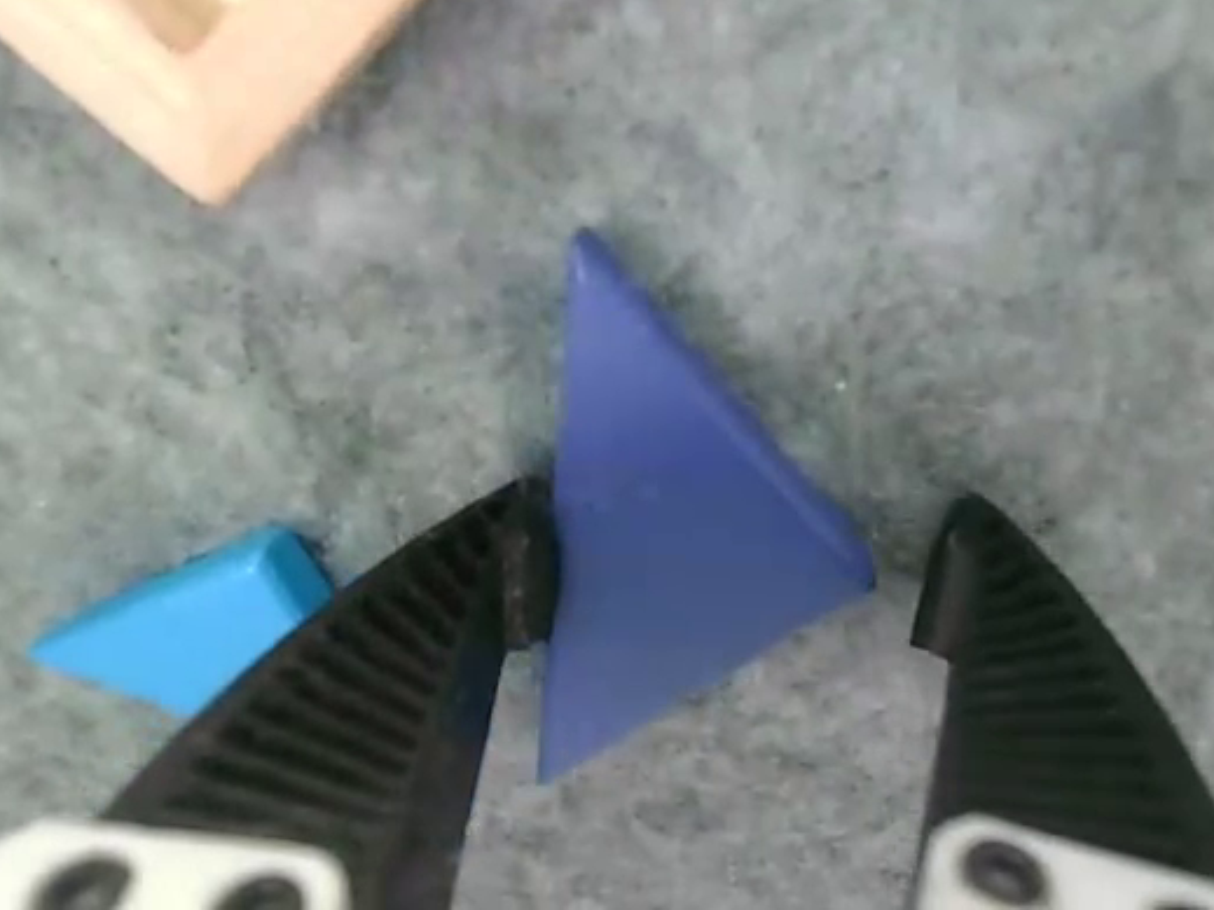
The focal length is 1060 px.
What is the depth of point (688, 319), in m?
0.112
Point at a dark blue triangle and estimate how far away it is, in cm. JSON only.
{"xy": [658, 515], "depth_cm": 11.3}
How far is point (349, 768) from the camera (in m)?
0.084
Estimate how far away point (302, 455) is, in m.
0.119
